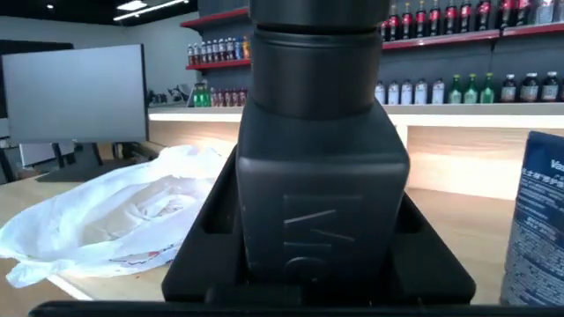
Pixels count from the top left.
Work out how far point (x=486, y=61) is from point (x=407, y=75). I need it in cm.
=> 46.0 cm.
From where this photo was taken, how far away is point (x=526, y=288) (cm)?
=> 24.4 cm.
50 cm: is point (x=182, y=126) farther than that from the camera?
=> Yep.
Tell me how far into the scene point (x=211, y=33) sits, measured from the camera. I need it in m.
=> 2.424 m.
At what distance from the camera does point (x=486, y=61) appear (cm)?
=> 175.5 cm.
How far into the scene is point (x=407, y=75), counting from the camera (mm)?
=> 2019 mm.
